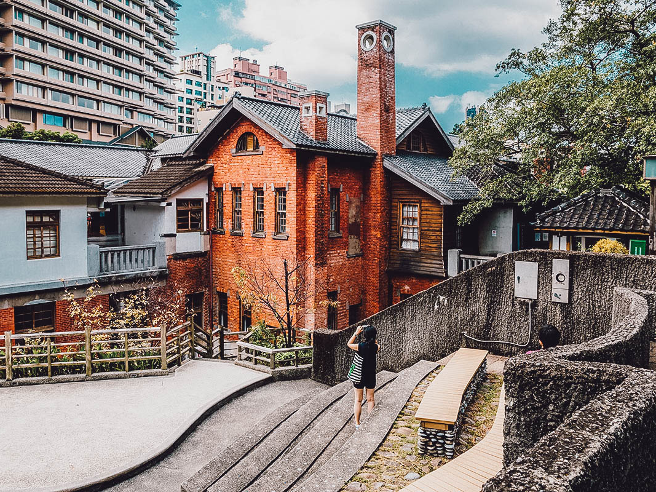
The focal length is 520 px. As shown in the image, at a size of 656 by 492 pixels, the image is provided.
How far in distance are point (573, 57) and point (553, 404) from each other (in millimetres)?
17355

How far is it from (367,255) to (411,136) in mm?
5702

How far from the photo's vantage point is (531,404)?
4.20 m

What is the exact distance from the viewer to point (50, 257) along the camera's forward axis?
17154mm

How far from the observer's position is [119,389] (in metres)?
12.5

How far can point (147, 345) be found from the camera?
14.6m

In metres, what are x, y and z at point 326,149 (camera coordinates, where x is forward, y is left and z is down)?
(18.78, 0.07, -3.47)

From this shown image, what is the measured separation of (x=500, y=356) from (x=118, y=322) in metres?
11.8

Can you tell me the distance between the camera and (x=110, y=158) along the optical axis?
2678 centimetres

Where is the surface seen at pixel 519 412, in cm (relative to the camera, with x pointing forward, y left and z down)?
(421, -155, 134)

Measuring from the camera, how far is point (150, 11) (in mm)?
74988

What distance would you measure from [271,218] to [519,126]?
946 cm

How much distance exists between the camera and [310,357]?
613 inches

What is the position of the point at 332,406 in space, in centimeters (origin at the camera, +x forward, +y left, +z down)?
(1026, -8, 317)

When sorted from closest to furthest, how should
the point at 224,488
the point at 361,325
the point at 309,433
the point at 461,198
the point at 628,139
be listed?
the point at 224,488, the point at 309,433, the point at 361,325, the point at 628,139, the point at 461,198

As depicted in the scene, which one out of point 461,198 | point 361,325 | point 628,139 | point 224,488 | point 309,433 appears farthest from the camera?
point 461,198

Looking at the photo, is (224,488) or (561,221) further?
(561,221)

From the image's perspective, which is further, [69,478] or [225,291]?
[225,291]

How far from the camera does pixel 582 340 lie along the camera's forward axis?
34.8 feet

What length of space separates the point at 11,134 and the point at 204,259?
29742 mm

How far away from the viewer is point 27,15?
55421 millimetres

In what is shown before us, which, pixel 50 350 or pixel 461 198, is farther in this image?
pixel 461 198

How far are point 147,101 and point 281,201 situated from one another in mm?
62595
